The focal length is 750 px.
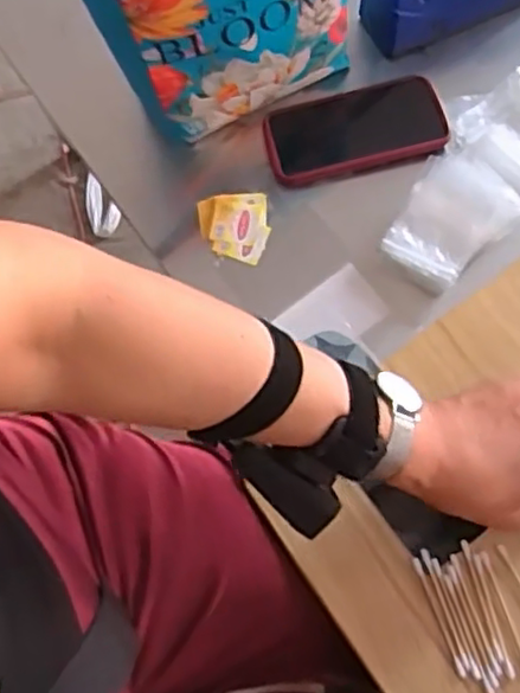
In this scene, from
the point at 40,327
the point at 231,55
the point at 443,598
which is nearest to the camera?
the point at 40,327

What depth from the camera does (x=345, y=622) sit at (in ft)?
1.739

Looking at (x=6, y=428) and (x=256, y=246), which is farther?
(x=256, y=246)

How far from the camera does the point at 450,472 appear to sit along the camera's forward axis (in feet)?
1.471

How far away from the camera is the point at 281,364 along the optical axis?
15.81 inches

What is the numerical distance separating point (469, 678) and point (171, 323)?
1.019 feet

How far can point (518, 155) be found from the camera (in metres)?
0.678

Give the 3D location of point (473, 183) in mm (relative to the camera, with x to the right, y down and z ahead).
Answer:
(193, -148, 664)

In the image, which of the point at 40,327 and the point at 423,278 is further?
the point at 423,278

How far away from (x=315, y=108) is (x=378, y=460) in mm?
446

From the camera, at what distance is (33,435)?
0.541 m

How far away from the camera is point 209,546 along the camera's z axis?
0.536 metres

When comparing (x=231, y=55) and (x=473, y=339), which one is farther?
(x=231, y=55)

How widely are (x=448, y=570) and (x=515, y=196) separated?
12.84 inches

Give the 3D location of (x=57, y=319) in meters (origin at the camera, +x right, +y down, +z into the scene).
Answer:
(-0.091, -0.013, 0.344)

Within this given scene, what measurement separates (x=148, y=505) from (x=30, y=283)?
24.6 cm

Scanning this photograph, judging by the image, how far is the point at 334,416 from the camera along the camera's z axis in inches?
16.39

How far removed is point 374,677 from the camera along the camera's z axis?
52.1cm

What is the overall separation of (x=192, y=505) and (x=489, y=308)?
0.262 meters

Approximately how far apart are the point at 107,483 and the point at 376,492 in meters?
0.185

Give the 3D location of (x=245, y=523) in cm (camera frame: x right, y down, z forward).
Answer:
(-0.9, 11.8, 54.3)

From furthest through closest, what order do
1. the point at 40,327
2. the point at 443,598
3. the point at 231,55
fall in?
the point at 231,55 > the point at 443,598 > the point at 40,327

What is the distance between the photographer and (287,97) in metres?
0.729
